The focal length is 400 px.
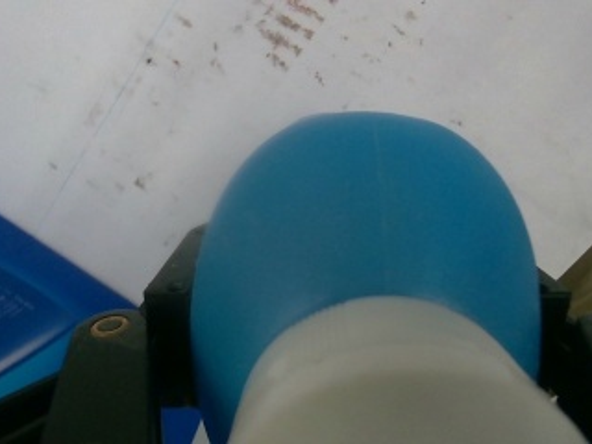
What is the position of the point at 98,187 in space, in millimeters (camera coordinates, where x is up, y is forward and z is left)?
(23, 265, 130)

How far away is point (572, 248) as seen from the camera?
26.3 cm

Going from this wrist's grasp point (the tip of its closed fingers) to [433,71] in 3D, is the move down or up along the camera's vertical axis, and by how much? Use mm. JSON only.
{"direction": "up", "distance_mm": 99}

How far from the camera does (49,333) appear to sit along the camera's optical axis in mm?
215

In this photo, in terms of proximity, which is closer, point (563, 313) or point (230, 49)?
point (563, 313)

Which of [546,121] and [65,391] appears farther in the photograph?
[546,121]

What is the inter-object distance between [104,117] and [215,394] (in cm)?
23.4

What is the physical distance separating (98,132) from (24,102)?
50mm

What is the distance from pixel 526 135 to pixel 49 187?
309 millimetres

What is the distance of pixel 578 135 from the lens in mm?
247

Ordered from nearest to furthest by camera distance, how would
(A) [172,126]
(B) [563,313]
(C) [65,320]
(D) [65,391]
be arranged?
(D) [65,391], (B) [563,313], (C) [65,320], (A) [172,126]

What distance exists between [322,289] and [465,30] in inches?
9.10

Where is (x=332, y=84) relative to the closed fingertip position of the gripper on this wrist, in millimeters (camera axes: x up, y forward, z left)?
(92, 132, -12)

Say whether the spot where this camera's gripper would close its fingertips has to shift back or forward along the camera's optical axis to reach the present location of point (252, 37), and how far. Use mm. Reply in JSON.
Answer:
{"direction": "forward", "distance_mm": 127}

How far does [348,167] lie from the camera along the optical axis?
0.076 metres

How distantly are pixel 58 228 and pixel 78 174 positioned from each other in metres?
0.041

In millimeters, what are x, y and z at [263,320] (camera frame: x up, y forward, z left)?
(-17, 67, 5)

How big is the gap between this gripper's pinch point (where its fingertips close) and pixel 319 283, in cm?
4.7

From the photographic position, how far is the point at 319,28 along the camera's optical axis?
23.8 cm

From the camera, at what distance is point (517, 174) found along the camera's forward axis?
253 millimetres

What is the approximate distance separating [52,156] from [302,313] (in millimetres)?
260

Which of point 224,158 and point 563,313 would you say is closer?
point 563,313

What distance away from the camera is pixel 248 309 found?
0.069 metres

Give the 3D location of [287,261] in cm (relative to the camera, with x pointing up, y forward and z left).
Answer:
(-0.7, 6.9, 0.1)

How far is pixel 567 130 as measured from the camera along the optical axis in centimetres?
24.6

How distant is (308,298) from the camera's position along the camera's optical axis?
66mm

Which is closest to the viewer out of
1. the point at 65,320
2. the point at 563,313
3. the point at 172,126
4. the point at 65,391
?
the point at 65,391
